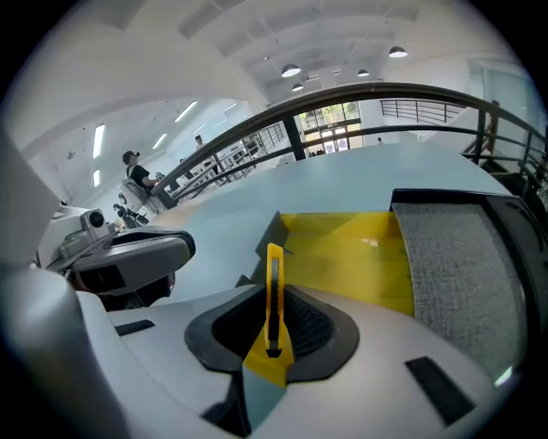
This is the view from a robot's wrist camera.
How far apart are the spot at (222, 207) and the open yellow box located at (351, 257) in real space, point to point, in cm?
46.8cm
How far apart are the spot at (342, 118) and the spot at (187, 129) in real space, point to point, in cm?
613.5cm
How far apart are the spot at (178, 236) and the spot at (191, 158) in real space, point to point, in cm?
97.9cm
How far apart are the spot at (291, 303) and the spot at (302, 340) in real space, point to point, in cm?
2.8cm
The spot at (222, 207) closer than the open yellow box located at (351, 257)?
nope
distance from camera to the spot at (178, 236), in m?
0.089m
